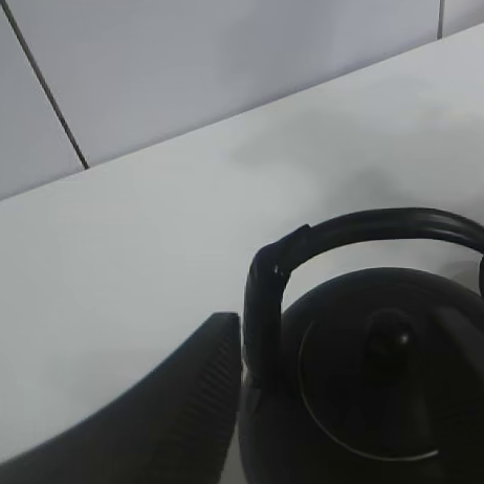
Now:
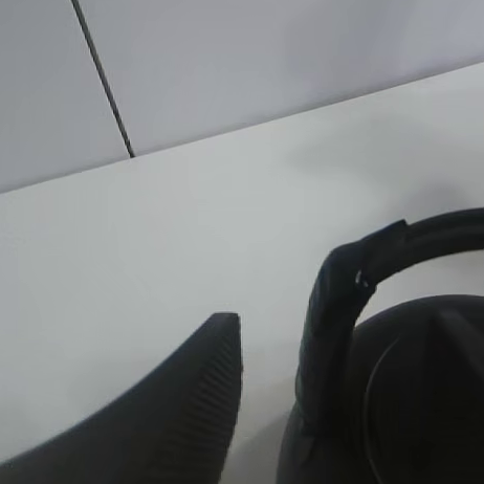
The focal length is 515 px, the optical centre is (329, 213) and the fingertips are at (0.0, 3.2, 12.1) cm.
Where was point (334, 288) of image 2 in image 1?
[260, 278]
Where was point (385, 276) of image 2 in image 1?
[295, 266]
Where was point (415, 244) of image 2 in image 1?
[314, 242]
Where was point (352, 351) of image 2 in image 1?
[283, 322]
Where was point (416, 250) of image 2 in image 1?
[315, 246]
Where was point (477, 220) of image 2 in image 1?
[357, 220]
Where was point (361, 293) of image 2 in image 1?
[280, 280]
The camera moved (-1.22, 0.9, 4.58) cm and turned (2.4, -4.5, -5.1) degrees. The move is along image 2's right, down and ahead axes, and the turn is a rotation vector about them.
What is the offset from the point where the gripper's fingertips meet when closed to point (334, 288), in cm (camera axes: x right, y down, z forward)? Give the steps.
In image 1: (260, 278)
Lens distortion: small
Without the rotation = (260, 278) rotated by (-2.4, 4.5, 5.1) degrees = (294, 295)
Shift in x = 294 - 334 = -40 px
Pixels from centre = 294 - 329 = -35 px
Depth = (focal length * move right - pixels from centre * move ahead) / shift = (515 * (-1.22) - (-35) * 4.58) / (-40) = (-628.3 - (-160.3)) / (-40) = -468 / (-40) = 11.7 cm
Right of the camera = (x - centre x) * depth / focal length = (334 - 329) * 11.7 / 515 = 0.1 cm
Down from the camera = (y - centre y) * depth / focal length = (288 - 213) * 11.7 / 515 = 1.7 cm
From the fingertips = (right, down, depth) - fingertips = (0.1, 1.7, 11.7) - (0.0, 3.2, 12.1) = (0.1, -1.5, -0.4) cm
Would closing now pinch that exact spot? maybe
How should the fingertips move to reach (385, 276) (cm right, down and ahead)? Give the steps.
In image 1: (295, 266)
Lens distortion: small
Without the rotation = (295, 266) rotated by (-2.4, 4.5, 5.1) degrees = (330, 286)
Shift in x = 330 - 385 = -55 px
Pixels from centre = 330 - 329 = 1 px
Depth = (focal length * move right - pixels from centre * move ahead) / shift = (515 * (-1.22) - 1 * 4.58) / (-55) = (-628.3 - 4.58) / (-55) = -632.88 / (-55) = 11.5 cm
Right of the camera = (x - centre x) * depth / focal length = (385 - 329) * 11.5 / 515 = 1.3 cm
Down from the camera = (y - centre y) * depth / focal length = (276 - 213) * 11.5 / 515 = 1.4 cm
From the fingertips = (right, down, depth) - fingertips = (1.3, 1.4, 11.5) - (0.0, 3.2, 12.1) = (1.3, -1.8, -0.6) cm
Would closing now pinch that exact spot? no
